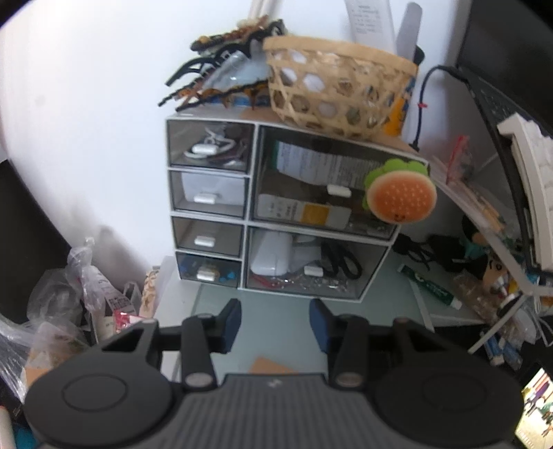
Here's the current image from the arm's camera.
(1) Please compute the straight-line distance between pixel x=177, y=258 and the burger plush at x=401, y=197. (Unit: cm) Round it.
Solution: About 22 cm.
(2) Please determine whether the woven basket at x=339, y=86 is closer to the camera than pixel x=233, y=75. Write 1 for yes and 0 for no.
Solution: 1
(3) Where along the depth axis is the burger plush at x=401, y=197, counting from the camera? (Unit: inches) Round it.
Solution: About 7 in.
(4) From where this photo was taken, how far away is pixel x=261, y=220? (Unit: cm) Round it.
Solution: About 23 cm.
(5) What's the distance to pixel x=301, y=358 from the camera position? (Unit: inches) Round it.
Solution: About 9 in.
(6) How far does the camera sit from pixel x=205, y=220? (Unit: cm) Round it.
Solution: About 23 cm.
